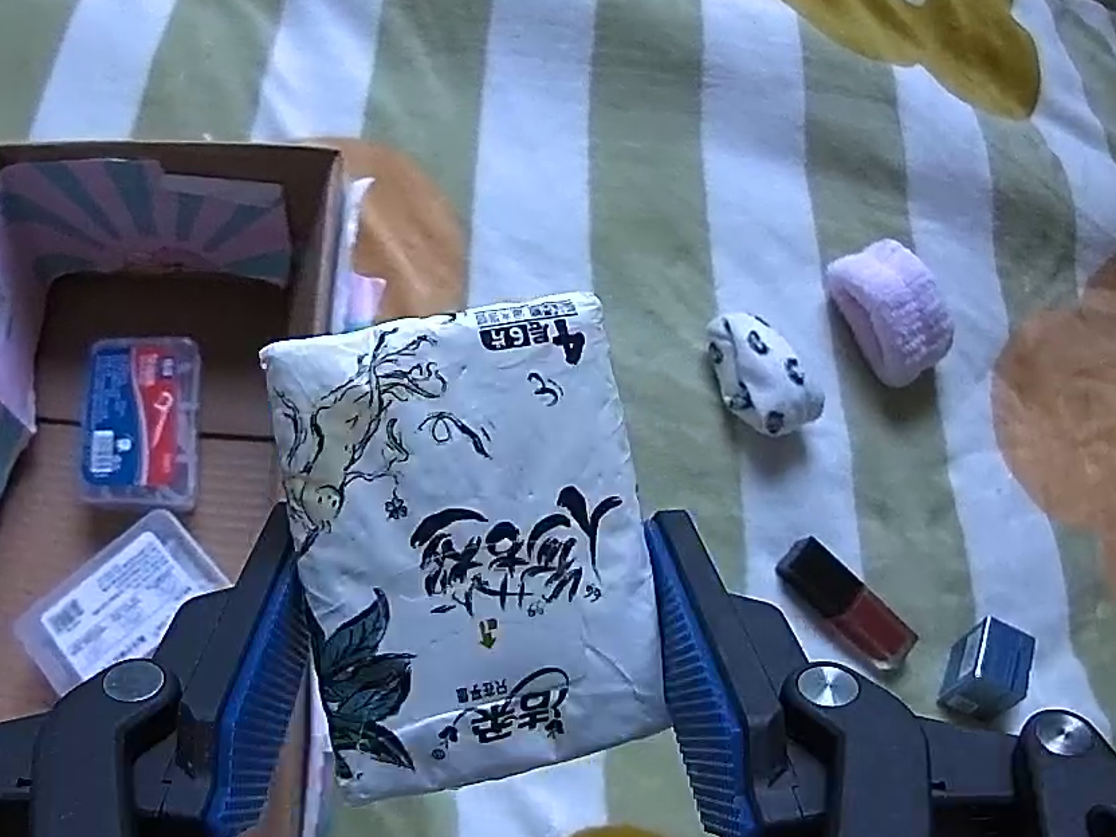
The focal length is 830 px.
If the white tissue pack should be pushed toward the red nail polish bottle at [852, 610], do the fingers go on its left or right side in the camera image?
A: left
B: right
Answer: A
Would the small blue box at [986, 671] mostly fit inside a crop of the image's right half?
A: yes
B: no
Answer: A
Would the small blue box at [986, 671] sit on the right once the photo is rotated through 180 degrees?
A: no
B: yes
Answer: A
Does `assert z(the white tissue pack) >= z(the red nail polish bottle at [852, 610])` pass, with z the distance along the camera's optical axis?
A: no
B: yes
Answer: A
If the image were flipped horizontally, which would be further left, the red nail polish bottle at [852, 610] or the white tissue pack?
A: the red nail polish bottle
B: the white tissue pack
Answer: A
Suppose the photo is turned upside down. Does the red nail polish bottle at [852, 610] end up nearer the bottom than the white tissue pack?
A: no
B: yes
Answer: A
